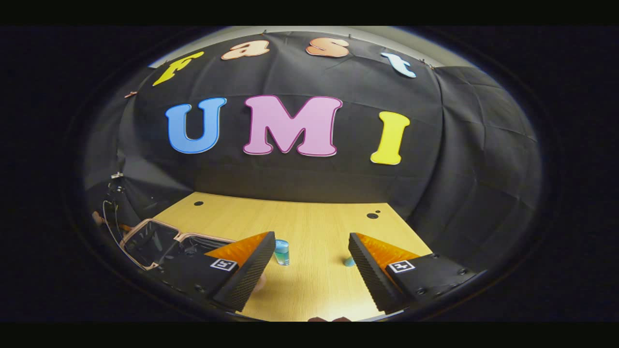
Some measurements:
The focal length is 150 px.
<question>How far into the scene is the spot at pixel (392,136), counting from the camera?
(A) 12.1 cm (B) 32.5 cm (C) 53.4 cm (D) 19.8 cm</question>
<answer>(C)</answer>
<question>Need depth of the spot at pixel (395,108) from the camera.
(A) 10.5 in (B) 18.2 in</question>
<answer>(B)</answer>
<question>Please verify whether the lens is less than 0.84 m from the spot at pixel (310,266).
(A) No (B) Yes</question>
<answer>(B)</answer>
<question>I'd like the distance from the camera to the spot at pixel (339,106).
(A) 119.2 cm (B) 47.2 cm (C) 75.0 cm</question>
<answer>(B)</answer>
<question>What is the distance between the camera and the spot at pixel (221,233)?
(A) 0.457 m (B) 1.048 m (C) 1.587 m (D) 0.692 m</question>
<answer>(A)</answer>
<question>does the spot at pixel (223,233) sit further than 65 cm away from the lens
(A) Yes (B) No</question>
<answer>(B)</answer>
